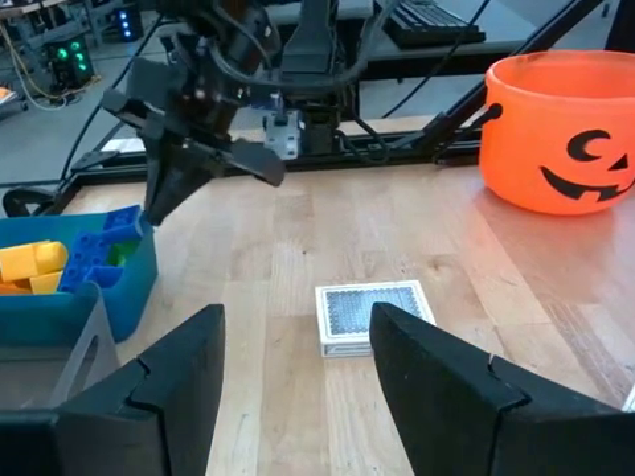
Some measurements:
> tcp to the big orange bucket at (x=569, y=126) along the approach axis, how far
0.304 meters.
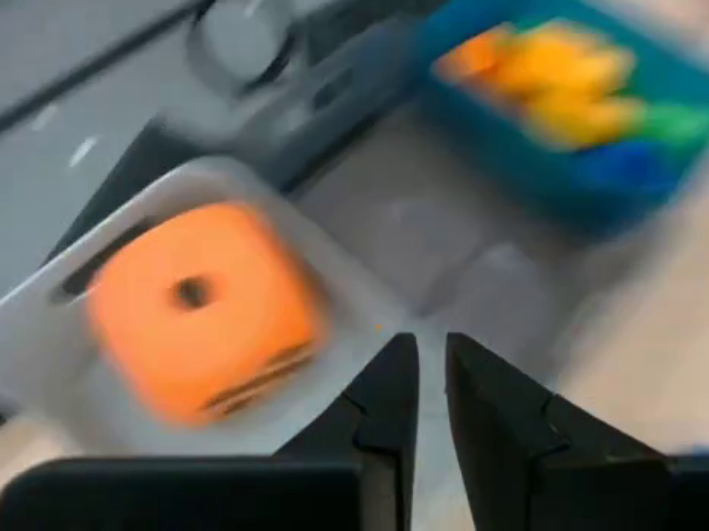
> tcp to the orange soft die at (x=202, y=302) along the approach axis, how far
0.090 meters.
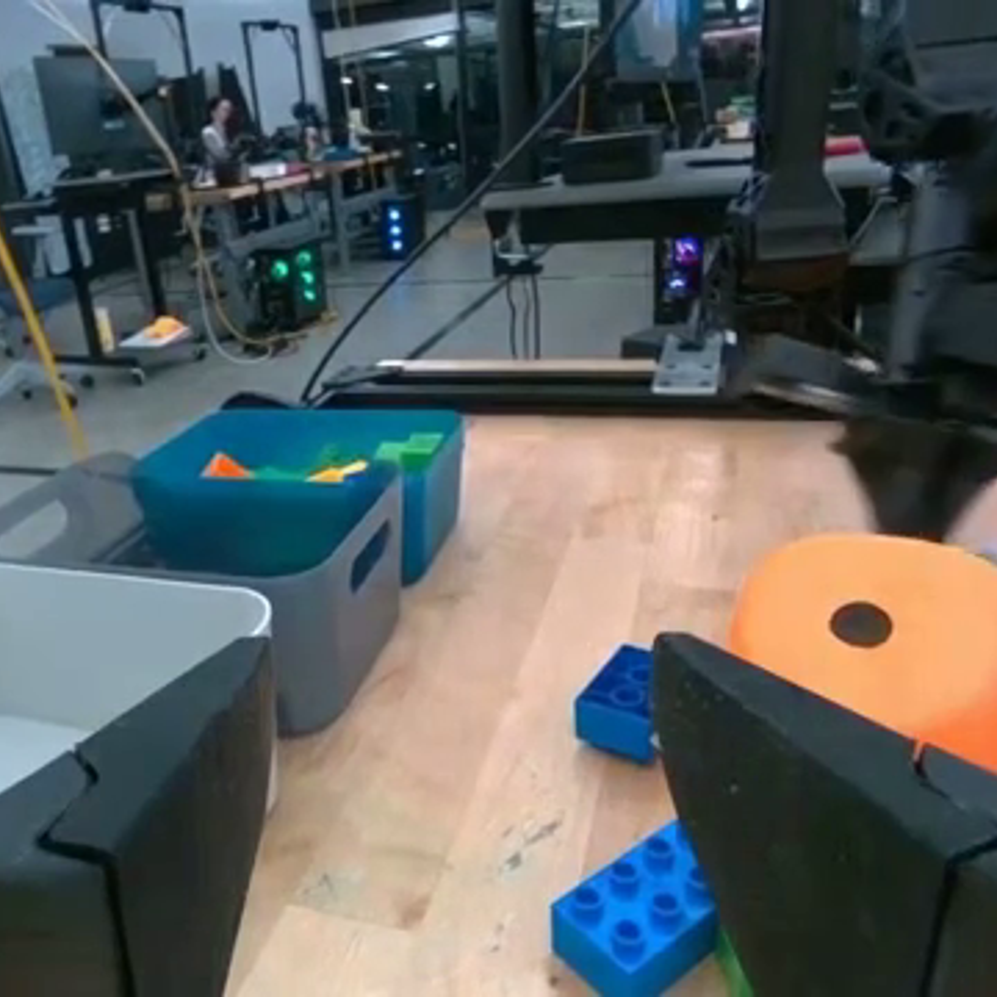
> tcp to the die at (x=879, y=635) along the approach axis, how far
0.140 meters.
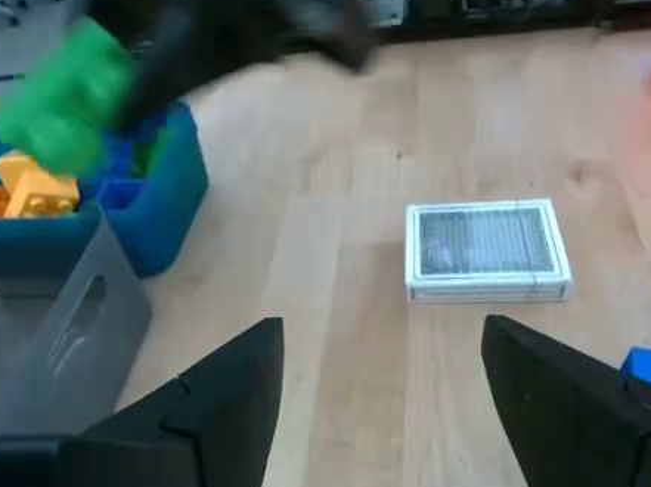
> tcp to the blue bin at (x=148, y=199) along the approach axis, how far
0.194 meters.
